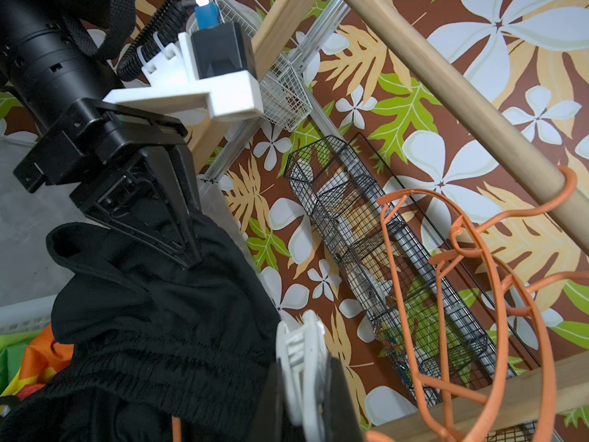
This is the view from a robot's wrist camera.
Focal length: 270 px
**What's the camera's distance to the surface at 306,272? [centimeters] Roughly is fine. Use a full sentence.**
The surface at 306,272 lies at roughly 72 cm from the camera.

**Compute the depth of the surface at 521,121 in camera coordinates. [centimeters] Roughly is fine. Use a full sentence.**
From the lens, the surface at 521,121 is about 47 cm away.

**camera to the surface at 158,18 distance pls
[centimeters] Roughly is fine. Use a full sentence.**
The camera's distance to the surface at 158,18 comes out to 16 cm.

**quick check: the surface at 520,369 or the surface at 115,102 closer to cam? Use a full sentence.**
Of the two, the surface at 520,369 and the surface at 115,102, the one nearest the camera is the surface at 115,102.

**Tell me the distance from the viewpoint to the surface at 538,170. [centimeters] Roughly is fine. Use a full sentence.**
The surface at 538,170 appears at a camera distance of 25 cm.

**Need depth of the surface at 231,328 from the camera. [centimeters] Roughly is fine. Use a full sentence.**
The z-distance from the camera to the surface at 231,328 is 19 cm.

